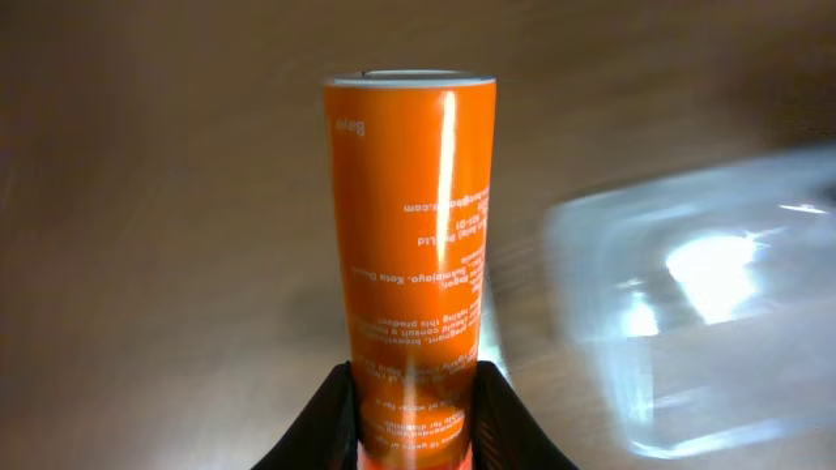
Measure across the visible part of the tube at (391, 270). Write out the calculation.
Real size ≈ 2.6 cm
Endpoints: (342, 270), (483, 270)
Size in pixels = 483 - 342 = 141 px
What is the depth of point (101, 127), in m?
0.256
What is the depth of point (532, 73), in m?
0.271
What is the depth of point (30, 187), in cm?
26.0
